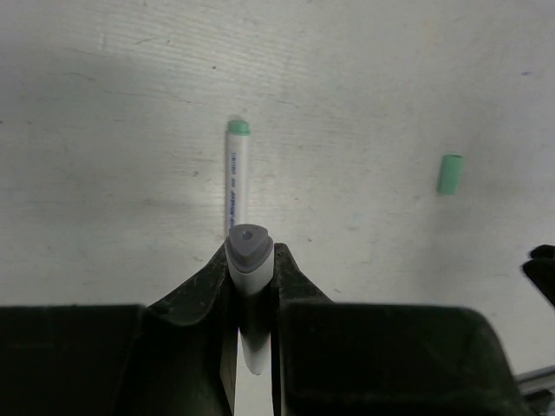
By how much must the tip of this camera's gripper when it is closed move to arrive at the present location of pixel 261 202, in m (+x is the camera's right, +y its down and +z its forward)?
(-0.001, -0.022, 0.071)

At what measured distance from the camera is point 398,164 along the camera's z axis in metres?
0.250

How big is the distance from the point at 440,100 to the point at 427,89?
1.5 cm

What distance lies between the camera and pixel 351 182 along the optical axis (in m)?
0.240

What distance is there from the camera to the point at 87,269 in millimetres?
194

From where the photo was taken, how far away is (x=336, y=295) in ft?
0.895

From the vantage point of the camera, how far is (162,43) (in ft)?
0.555

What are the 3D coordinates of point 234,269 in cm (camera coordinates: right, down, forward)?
(-1.1, 1.7, 9.9)

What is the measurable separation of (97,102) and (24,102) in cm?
3.1

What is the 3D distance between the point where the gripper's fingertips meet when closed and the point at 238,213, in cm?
6.2

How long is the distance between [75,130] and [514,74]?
0.309m

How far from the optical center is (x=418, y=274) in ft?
0.986

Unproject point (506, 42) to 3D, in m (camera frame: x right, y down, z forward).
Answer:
(0.174, -0.124, 0.248)

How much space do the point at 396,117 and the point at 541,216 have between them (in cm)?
22.4

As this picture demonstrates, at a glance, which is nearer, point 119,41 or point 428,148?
point 119,41

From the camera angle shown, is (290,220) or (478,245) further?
(478,245)

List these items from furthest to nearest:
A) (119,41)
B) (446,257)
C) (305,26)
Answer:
1. (446,257)
2. (305,26)
3. (119,41)

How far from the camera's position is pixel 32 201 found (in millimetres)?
172

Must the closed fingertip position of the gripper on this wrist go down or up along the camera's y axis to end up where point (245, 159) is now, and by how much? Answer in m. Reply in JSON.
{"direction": "up", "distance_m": 0.046}

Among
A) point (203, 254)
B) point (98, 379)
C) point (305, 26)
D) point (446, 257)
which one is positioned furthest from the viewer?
point (446, 257)

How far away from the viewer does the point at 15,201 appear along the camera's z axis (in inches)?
6.66

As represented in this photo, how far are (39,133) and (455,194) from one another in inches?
11.56

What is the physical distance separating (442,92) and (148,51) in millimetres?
199

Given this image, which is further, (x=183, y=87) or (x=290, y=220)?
(x=290, y=220)

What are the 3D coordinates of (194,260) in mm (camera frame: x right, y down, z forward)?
(-49, 31, 216)

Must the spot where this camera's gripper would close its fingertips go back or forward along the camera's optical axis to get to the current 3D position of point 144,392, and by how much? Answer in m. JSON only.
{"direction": "back", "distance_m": 0.113}

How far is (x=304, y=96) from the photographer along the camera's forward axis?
8.10 inches
